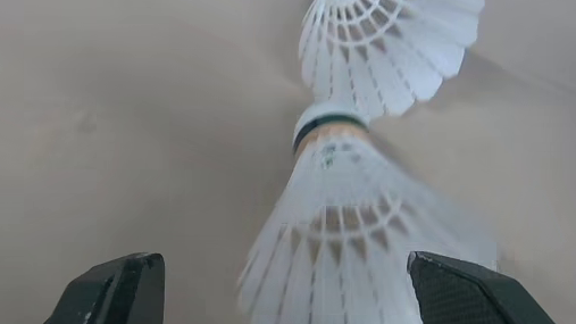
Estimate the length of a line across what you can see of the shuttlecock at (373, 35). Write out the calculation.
Actual size ≈ 6.4 cm
Edges: (301, 35), (476, 35)
Size in the image = 476 − 301 = 175 px
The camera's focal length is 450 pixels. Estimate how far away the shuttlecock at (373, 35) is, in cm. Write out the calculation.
Depth = focal length × actual size / size in the image = 450 × 6.4 / 175 = 16.5 cm
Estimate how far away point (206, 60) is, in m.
0.17
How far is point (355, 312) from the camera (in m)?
0.13
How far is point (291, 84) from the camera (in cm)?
17.4
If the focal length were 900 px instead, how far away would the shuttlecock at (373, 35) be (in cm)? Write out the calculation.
Depth = focal length × actual size / size in the image = 900 × 6.4 / 175 = 32.9 cm
